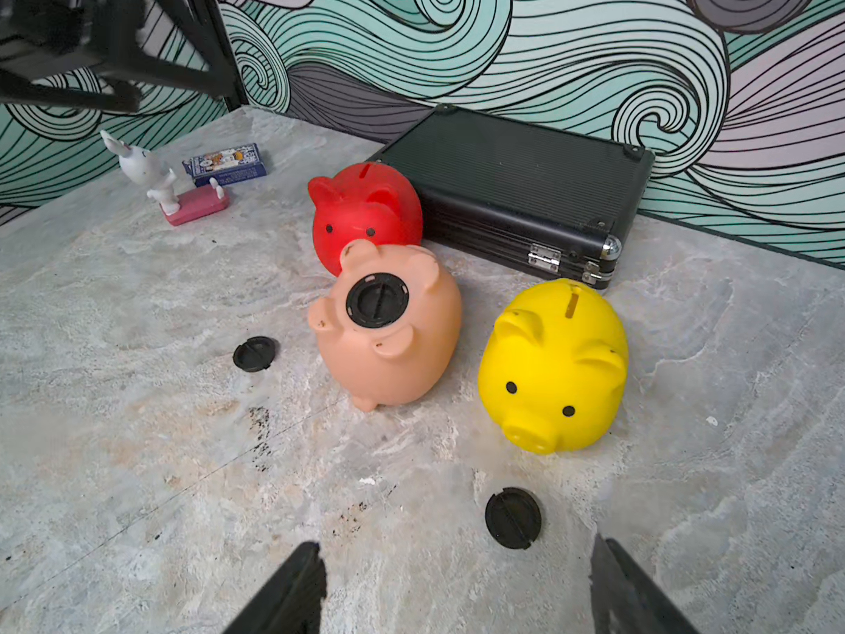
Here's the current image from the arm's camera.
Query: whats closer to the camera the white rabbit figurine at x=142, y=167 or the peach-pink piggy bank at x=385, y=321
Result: peach-pink piggy bank
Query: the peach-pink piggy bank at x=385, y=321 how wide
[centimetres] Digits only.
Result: 9.8
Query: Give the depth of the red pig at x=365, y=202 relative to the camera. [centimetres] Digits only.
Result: 35.5
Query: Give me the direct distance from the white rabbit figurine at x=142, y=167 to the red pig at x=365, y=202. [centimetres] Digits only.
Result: 28.6
